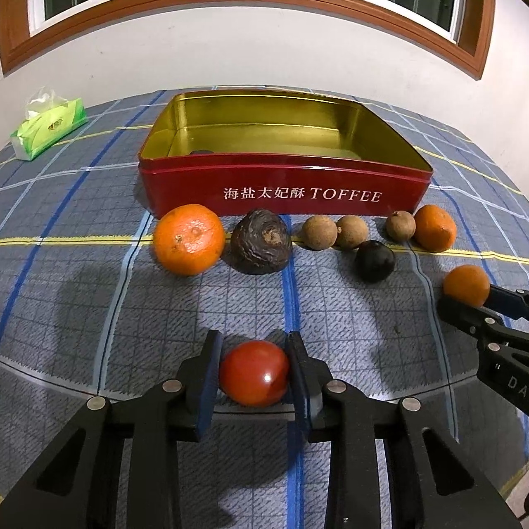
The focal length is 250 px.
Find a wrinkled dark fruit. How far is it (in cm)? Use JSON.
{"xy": [261, 247], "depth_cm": 13.9}
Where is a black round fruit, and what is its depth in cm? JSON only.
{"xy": [374, 261], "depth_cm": 14.4}
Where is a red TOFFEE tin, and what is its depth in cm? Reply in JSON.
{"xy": [284, 187], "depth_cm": 16.6}
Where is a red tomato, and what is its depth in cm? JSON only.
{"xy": [254, 373], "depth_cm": 9.6}
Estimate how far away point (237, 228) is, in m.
0.143
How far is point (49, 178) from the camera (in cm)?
22.4
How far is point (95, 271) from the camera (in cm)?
15.0
